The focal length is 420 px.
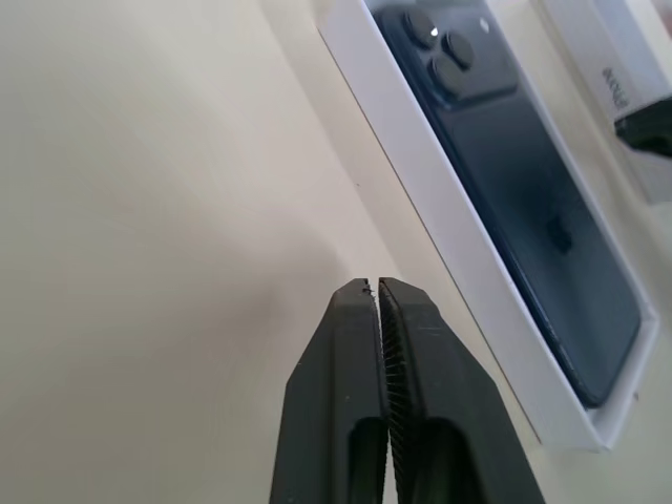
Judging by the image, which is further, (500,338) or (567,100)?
(567,100)

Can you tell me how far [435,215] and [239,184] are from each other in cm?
6.5

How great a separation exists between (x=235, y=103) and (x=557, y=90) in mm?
229

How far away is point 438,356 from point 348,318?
1.7cm

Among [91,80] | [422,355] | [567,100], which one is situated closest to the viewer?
[422,355]

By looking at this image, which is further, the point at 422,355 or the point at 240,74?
the point at 240,74

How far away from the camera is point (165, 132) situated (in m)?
0.101

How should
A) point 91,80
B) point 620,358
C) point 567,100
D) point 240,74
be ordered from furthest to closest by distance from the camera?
point 567,100 → point 620,358 → point 240,74 → point 91,80

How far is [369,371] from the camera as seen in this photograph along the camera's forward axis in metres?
0.064

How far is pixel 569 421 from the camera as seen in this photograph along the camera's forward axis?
12.9cm

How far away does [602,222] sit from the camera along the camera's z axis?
181 mm

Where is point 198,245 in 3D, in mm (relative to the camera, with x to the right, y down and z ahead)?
(-32, -2, 96)

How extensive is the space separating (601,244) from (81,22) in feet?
0.639

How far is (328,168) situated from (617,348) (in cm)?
12.6

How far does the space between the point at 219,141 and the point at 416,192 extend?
6.5 cm

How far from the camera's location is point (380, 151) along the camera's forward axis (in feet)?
0.469

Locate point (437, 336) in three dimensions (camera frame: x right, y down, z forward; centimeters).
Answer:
(1.7, 1.4, 7.0)

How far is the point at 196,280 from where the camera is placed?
9.3cm

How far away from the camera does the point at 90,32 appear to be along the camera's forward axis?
0.100m

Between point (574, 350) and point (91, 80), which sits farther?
point (574, 350)

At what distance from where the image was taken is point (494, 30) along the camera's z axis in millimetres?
178

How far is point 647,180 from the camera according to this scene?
0.944 feet

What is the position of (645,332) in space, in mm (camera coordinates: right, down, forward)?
(129, 33, 169)
